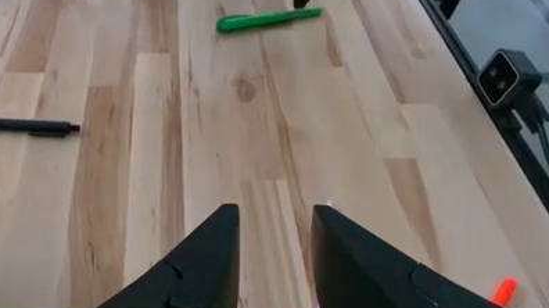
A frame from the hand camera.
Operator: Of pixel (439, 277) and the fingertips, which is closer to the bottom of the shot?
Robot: Pixel (439, 277)
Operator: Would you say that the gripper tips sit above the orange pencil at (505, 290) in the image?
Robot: Yes
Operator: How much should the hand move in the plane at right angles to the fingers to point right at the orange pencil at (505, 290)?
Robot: Right 186 mm, down 157 mm
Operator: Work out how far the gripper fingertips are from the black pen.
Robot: About 343 mm
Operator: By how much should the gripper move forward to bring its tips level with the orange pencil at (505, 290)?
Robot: About 180 mm
